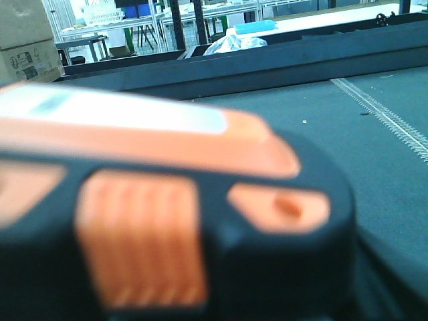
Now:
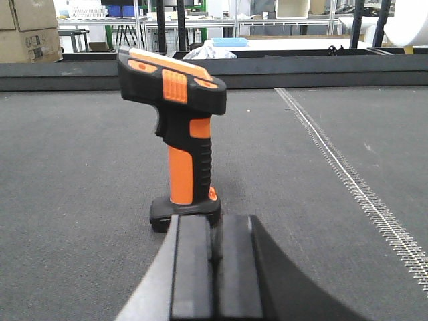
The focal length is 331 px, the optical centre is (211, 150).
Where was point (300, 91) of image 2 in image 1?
[370, 81]
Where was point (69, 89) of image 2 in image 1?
hidden
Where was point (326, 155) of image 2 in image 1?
out of view
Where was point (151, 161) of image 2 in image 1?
hidden
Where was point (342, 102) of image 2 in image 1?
out of view
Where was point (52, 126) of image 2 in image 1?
hidden
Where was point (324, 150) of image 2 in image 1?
out of view
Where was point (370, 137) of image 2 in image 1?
out of view
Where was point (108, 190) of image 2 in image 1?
out of view
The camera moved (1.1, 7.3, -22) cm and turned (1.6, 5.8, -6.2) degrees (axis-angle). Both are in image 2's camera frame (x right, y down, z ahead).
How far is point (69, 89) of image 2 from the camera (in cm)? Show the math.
In image 1: hidden, so can't triangulate
Depth by eye ≈ 94.5 cm
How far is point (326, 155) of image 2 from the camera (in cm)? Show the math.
In image 1: out of view, so can't triangulate
Depth by eye ≈ 52.8 cm
